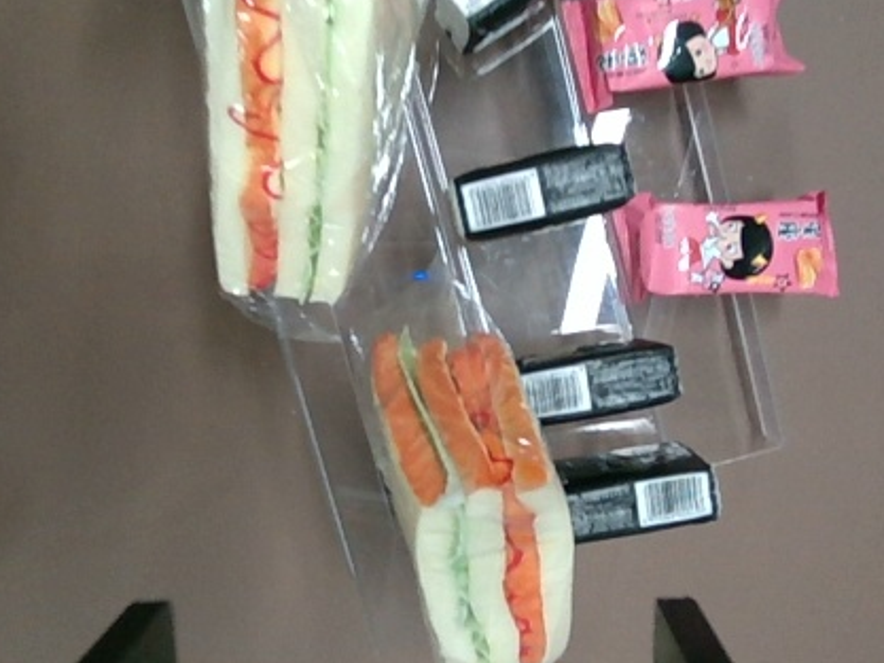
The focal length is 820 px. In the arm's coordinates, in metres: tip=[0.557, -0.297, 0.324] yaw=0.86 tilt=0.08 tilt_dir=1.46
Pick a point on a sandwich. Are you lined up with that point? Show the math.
Sandwich: pixel (465, 517)
Spot straight below the gripper: (423, 488)
Offset right in the picture ≈ 0.012 m
Offset up in the picture ≈ -0.007 m
Picture right, in the arm's axes = (cos(yaw), sin(yaw)) = (cos(0.86), sin(0.86)) = (0.652, 0.758)
Picture up, in the arm's axes = (-sin(yaw), cos(yaw)) = (-0.758, 0.652)
Move = offset right × picture right + offset up × picture up = 0.012 × (0.652, 0.758) + (-0.007) × (-0.758, 0.652) = (0.013, 0.005) m
Target = tip + move = (0.557, -0.297) + (0.013, 0.005) = (0.570, -0.292) m
Distance to move = √(0.013² + 0.005²) = 0.014 m
Lined up (within 0.02 m)? 0.014 < 0.02, so yes
